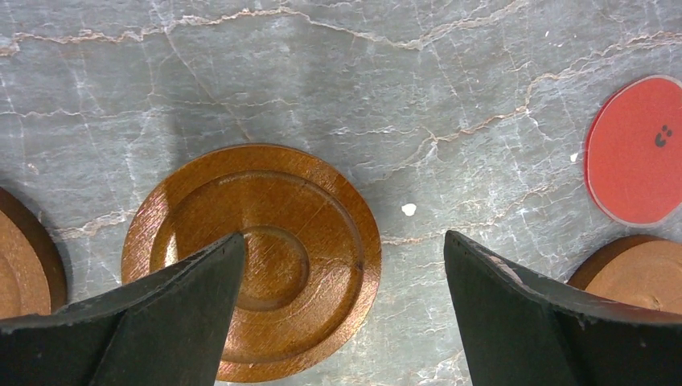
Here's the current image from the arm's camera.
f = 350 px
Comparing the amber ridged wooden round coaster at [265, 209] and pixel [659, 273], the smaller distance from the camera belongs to the amber ridged wooden round coaster at [265, 209].
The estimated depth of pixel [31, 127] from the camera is 13.0cm.
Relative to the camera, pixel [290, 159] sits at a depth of 14.9cm.
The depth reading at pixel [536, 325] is 7.6cm.
